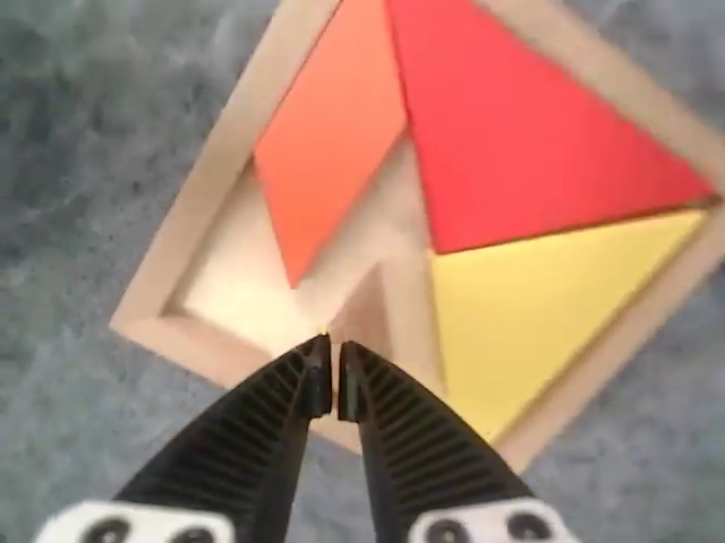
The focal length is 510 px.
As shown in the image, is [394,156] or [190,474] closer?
[190,474]

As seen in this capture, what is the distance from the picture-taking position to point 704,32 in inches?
4.65

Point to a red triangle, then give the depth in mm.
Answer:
(521, 136), 116 mm

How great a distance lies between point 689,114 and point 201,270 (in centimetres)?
12.3

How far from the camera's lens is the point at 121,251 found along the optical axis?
0.436 ft

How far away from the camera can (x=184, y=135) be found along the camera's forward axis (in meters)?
0.123

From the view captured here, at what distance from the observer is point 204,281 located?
0.134 metres

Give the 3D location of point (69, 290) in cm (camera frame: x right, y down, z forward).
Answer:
(-8.1, 0.5, 13.6)

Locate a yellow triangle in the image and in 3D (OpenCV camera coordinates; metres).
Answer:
(532, 318), at (0.041, 0.012, 0.133)

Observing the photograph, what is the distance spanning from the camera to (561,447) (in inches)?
6.22

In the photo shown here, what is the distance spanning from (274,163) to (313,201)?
0.48 inches

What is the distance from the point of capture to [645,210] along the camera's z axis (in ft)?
0.404

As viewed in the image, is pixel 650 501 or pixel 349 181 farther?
pixel 650 501

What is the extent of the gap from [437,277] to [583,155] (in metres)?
0.044

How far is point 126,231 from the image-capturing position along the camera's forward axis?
0.430 feet

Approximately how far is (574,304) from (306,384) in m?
0.072

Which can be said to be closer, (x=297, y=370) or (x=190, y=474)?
(x=190, y=474)

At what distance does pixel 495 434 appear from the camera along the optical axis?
0.147 meters

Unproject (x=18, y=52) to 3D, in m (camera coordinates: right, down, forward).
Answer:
(-0.081, -0.050, 0.116)
